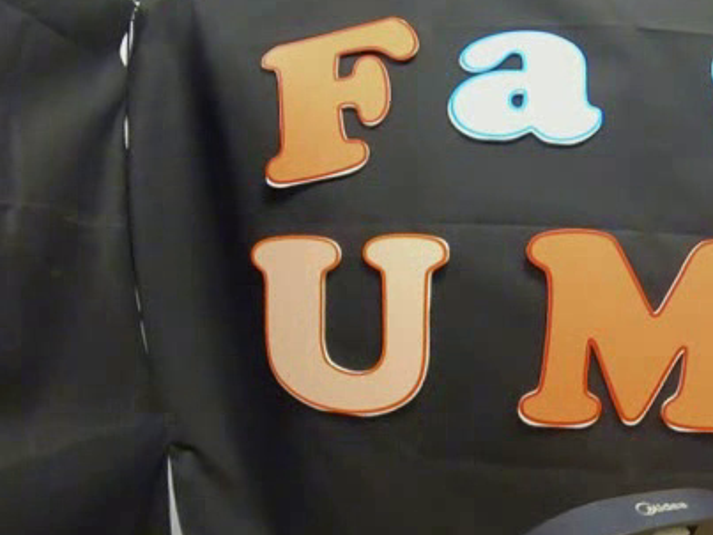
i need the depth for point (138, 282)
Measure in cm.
101.5 centimeters
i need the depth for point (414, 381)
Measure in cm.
83.9 centimeters
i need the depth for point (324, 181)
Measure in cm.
91.4 centimeters
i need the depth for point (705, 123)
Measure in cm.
73.5 centimeters
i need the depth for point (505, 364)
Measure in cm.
78.7 centimeters
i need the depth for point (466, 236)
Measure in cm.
82.3 centimeters
